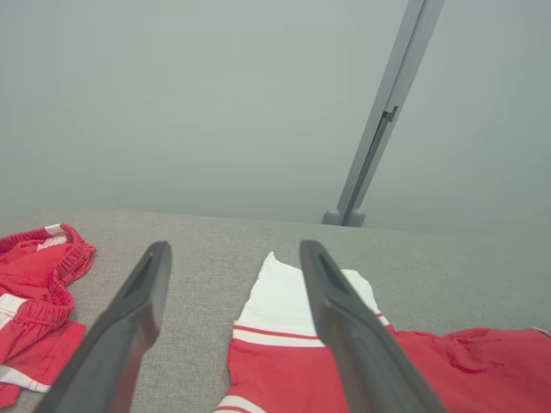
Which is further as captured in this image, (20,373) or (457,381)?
(457,381)

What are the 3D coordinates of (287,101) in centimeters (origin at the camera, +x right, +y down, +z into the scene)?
(2.3, -21.2, 67.5)

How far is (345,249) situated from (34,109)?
0.637 metres

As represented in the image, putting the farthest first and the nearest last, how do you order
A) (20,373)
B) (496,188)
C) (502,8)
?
(496,188) > (502,8) > (20,373)

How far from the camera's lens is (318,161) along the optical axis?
0.756m

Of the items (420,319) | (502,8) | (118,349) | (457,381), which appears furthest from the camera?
(502,8)

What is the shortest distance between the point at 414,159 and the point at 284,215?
33.1 centimetres

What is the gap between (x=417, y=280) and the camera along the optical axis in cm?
42.1

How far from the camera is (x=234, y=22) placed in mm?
589

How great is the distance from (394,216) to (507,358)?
0.596 meters

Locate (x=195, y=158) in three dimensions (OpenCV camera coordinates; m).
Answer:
(-0.175, -0.105, 0.704)

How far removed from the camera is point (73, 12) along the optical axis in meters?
0.532

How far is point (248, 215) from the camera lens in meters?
0.800

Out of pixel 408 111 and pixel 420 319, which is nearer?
pixel 420 319

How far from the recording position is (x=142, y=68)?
0.598m

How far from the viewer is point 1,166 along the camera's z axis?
0.640 m

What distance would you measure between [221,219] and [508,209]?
833mm

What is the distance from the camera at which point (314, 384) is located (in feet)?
0.858

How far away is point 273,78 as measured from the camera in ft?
2.130

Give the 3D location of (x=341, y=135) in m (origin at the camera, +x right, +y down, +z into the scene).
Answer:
(0.141, -0.152, 0.733)

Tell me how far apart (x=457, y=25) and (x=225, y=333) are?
70.6 cm

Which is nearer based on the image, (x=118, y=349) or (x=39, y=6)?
(x=118, y=349)

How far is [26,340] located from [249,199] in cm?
58.0
